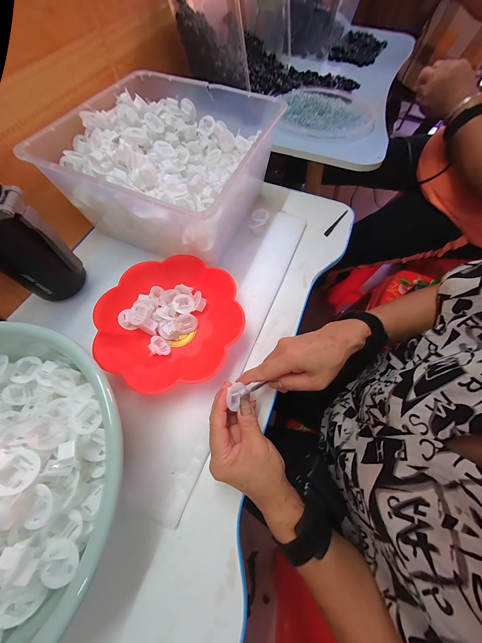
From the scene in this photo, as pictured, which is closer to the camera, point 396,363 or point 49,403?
point 49,403

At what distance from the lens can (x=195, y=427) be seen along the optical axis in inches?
11.44

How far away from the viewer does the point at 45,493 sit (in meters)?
0.200

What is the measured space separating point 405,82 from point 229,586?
203.1 cm

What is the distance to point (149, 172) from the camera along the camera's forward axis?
318 millimetres

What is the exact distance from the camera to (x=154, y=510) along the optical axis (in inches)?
10.20

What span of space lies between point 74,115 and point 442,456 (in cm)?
60.9

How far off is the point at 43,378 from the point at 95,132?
0.363 m

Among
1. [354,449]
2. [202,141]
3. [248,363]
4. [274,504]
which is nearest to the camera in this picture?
[274,504]

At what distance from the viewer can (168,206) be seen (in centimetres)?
25.8

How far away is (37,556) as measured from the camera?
7.58 inches

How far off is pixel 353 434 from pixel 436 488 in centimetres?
11.0

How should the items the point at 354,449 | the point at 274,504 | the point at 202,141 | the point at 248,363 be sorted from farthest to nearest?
1. the point at 202,141
2. the point at 248,363
3. the point at 354,449
4. the point at 274,504

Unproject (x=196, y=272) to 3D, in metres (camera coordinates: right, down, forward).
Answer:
(-0.071, -0.077, 0.355)

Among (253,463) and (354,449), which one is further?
(354,449)

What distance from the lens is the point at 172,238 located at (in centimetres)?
33.8

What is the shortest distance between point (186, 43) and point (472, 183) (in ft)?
2.222

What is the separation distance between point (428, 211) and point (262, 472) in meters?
0.771

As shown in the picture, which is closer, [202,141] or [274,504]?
[274,504]

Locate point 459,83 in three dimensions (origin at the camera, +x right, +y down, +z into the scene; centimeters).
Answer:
(43.3, -47.1, 44.3)

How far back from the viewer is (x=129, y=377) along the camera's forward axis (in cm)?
28.2

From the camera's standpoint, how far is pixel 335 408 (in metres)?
0.343

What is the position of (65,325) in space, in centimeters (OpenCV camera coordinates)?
(-27.6, 0.6, 35.0)
